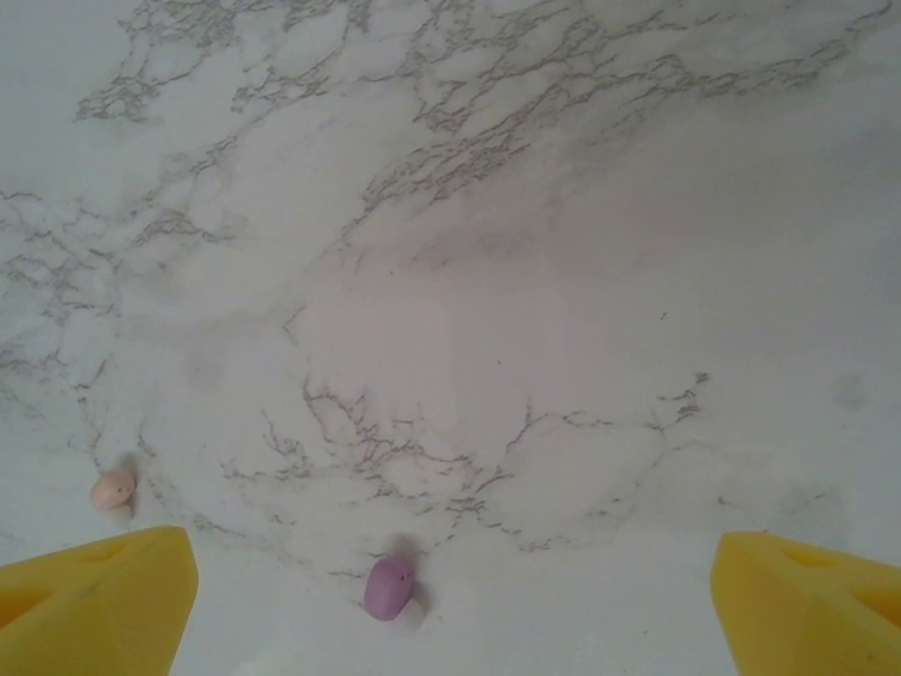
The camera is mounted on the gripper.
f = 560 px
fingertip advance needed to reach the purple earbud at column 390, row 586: 6.7 cm
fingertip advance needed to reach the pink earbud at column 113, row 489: 13.0 cm
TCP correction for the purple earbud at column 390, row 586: 2.2 cm to the left; 8.7 cm down
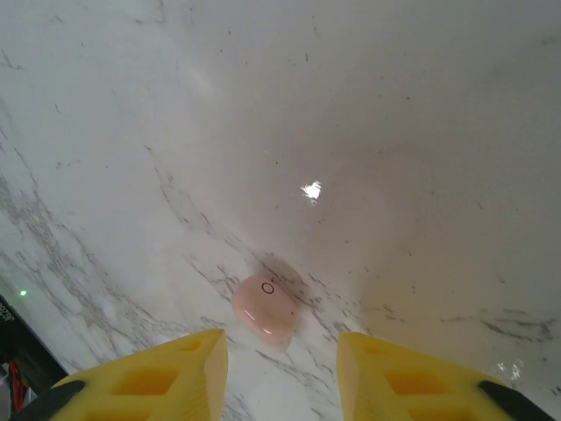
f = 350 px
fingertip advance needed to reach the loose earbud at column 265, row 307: 1.1 cm
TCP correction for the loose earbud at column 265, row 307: 0.5 cm to the left; 0.4 cm up
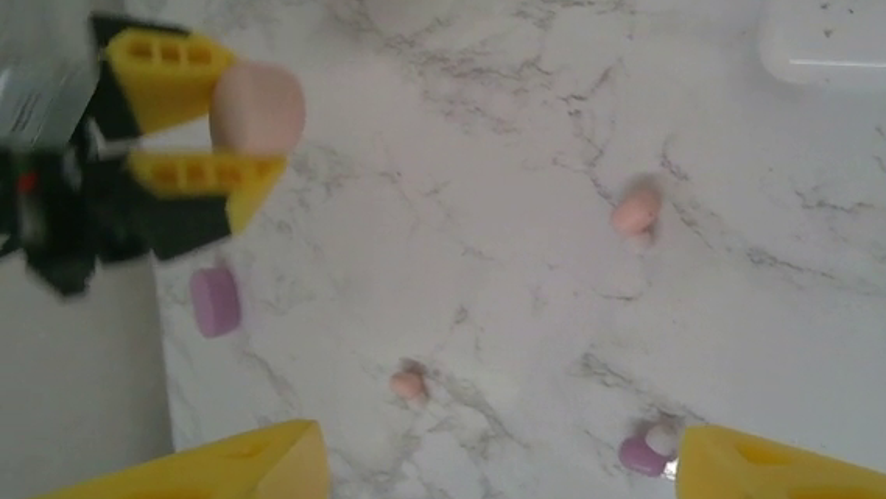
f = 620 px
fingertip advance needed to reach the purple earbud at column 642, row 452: 12.5 cm
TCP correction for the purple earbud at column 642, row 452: 6.1 cm to the right; 13.5 cm down
